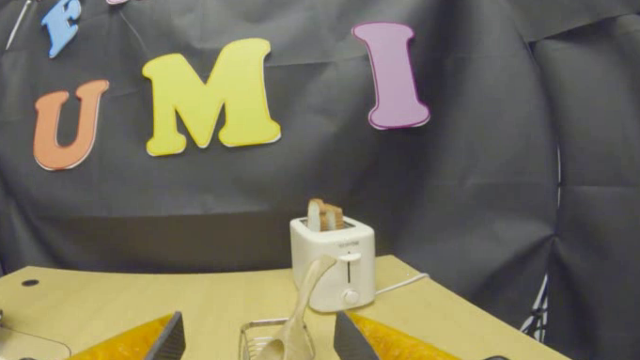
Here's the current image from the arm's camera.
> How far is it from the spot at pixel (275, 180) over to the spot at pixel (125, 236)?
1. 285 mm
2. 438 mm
2
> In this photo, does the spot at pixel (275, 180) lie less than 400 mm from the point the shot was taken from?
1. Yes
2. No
2
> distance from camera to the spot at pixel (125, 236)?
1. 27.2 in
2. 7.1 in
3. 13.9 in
1
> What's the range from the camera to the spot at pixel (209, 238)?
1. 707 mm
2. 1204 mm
1
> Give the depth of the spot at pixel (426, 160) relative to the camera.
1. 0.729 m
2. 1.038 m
1
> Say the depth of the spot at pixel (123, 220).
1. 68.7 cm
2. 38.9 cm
1
